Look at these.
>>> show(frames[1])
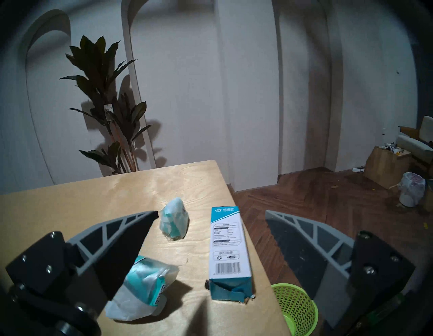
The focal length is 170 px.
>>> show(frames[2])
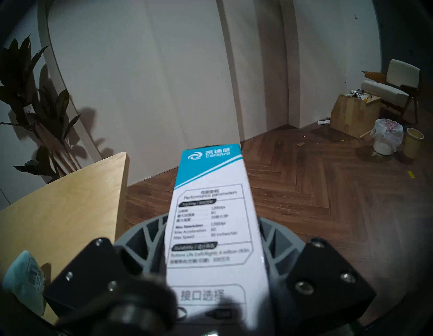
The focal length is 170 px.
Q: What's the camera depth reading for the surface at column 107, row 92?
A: Depth: 121.3 cm.
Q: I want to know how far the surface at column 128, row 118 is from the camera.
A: 136.6 cm or so.
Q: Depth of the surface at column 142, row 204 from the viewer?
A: Looks like 137.5 cm.
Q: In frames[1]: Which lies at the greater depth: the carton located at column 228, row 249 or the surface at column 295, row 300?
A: That would be the surface at column 295, row 300.
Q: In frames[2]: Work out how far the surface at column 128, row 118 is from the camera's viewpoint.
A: Depth: 136.6 cm.
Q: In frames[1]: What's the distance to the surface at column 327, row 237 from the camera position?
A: Close to 7.0 cm.
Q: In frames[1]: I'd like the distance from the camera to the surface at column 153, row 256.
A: It's roughly 24.1 cm from the lens.
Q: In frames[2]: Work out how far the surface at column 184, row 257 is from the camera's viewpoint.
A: Roughly 7.8 cm from the viewpoint.
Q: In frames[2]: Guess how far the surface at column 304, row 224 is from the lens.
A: Depth: 90.9 cm.
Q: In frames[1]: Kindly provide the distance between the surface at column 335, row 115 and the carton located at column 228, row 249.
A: Somewhere around 218.1 cm.
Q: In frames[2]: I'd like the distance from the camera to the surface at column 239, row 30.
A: I'd estimate 133.9 cm.
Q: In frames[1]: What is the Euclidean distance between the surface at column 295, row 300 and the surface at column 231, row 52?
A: 170.0 cm or so.
